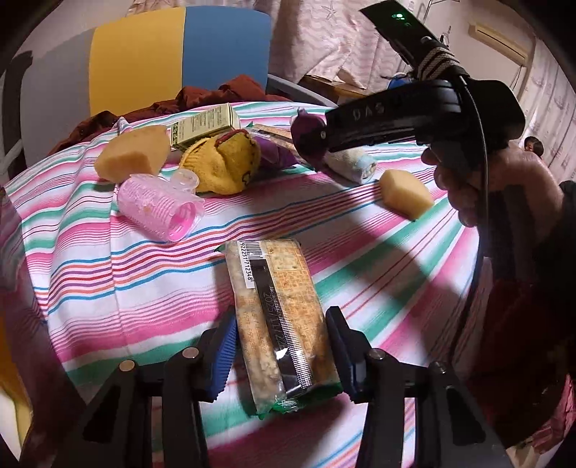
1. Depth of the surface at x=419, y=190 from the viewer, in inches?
It's about 8.9 inches away.
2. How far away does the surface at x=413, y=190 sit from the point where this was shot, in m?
I'd say 0.221 meters.
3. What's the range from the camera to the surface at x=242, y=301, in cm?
Looks like 11.3 centimeters.
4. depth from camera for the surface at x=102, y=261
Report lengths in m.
0.125 meters, roughly.
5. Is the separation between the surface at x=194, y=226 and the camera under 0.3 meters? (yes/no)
yes
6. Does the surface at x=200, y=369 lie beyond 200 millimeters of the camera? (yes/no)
no
